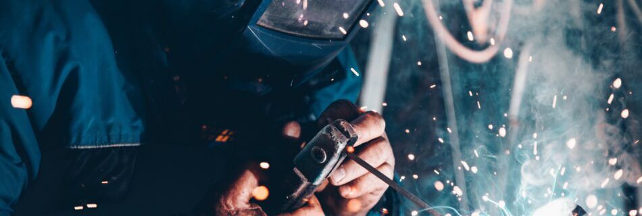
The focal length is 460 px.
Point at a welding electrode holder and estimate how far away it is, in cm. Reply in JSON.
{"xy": [316, 163], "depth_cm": 47.1}
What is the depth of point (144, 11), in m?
0.569
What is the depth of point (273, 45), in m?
0.594
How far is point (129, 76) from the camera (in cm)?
55.3
